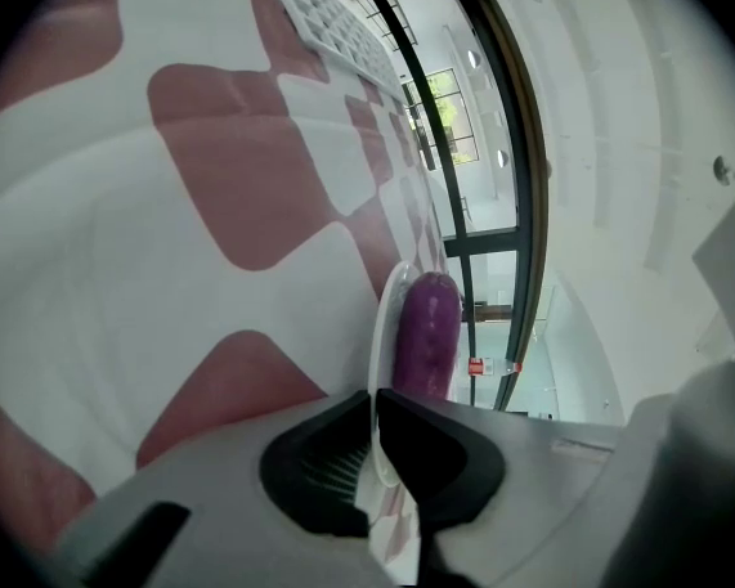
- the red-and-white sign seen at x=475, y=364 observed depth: 25.1 inches
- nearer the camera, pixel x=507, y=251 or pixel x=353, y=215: pixel x=353, y=215
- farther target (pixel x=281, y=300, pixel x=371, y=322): pixel x=371, y=322
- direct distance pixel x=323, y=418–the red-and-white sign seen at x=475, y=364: 28.7 inches
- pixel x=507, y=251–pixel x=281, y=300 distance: 25.7 inches
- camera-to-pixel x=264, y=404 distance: 2.3 inches
